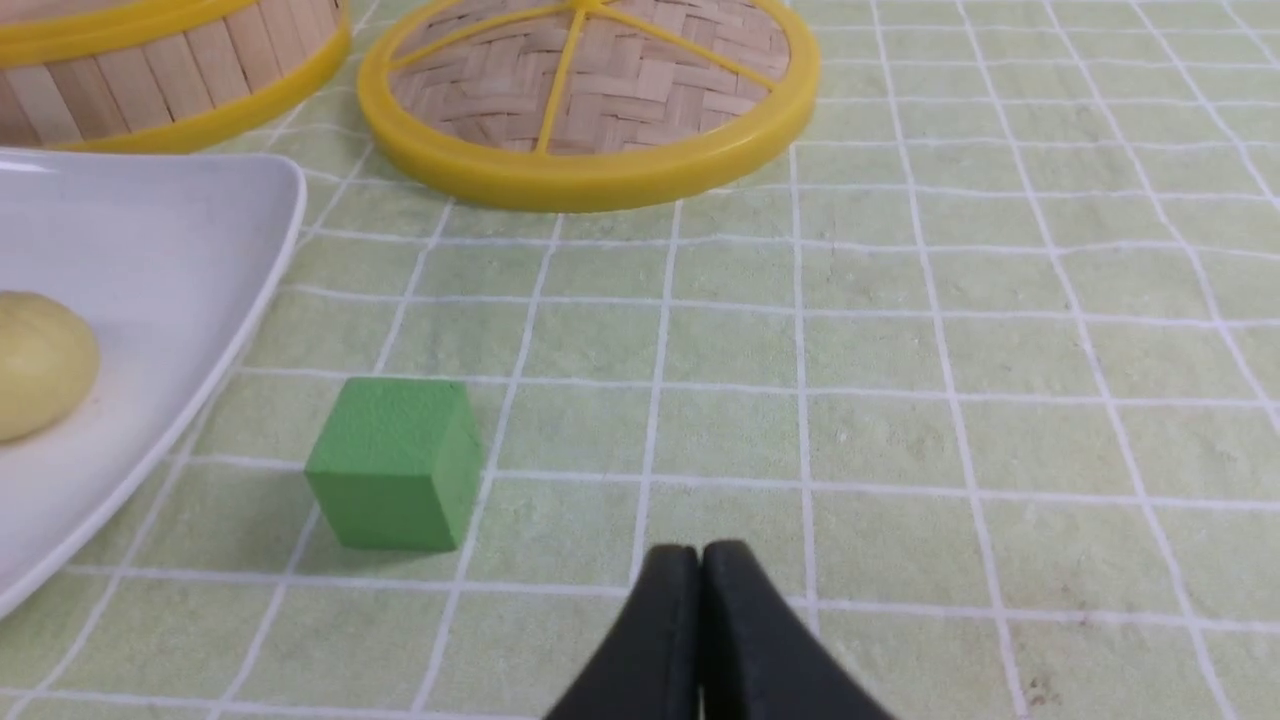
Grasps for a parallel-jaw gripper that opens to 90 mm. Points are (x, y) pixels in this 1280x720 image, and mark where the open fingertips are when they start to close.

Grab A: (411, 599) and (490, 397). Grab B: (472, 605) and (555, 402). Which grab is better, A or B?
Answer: A

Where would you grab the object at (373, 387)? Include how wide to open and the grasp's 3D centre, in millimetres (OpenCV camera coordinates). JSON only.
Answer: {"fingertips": [[292, 449], [549, 465]], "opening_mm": 78, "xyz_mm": [-71, 24, 268]}

